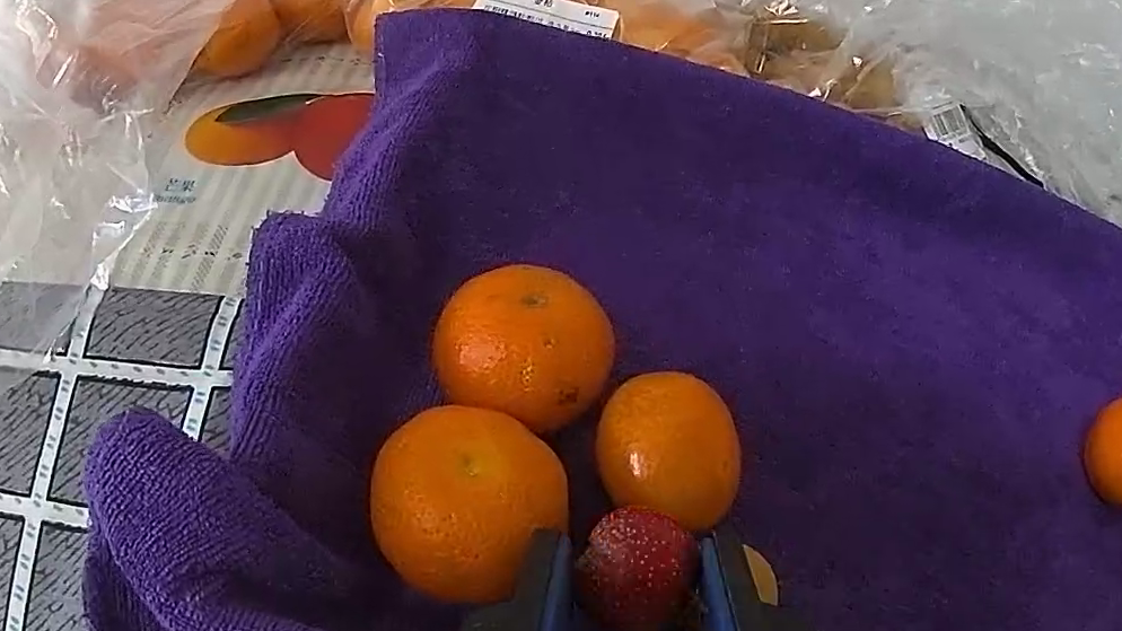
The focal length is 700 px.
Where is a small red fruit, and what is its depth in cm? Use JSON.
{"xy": [634, 571], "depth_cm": 11.8}
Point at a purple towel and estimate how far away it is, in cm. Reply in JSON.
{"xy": [911, 327], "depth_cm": 21.8}
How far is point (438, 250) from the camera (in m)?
0.172
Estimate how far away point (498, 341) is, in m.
0.143
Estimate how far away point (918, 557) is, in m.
0.168
